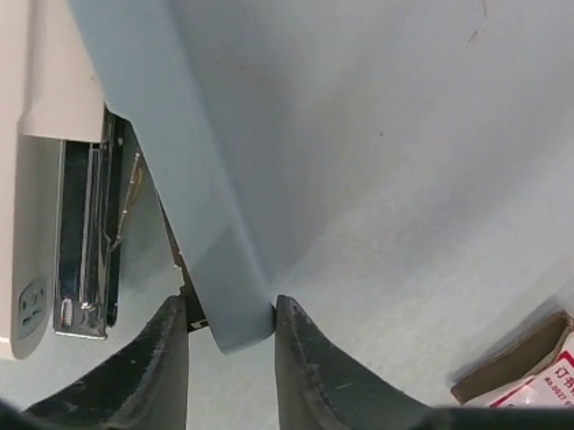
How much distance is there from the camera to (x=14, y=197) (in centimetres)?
12.7

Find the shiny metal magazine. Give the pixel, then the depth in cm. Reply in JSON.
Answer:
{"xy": [85, 230], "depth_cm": 13.8}

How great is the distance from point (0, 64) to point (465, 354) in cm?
15.1

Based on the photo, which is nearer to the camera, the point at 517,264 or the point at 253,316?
the point at 253,316

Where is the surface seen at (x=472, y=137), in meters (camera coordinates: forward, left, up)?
(0.155, -0.051, 0.021)

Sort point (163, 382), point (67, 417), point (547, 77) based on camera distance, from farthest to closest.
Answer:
point (547, 77) → point (163, 382) → point (67, 417)

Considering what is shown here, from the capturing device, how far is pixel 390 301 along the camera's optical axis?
161 millimetres

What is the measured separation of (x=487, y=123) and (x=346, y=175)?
4.1cm

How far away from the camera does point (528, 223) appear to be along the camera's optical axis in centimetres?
15.9

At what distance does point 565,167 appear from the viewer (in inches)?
6.18

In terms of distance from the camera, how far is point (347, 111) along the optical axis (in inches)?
5.99

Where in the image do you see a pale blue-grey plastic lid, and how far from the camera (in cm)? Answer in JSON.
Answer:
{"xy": [174, 135], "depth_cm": 12.9}

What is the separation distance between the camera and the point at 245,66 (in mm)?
149

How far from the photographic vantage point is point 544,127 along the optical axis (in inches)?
6.11

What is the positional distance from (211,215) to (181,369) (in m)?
0.043

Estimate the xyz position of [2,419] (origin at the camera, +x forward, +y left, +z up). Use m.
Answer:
(0.034, 0.019, -0.014)

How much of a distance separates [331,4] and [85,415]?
0.122 metres

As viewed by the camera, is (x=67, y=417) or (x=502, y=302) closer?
(x=67, y=417)

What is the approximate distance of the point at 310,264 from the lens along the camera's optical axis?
0.158 meters
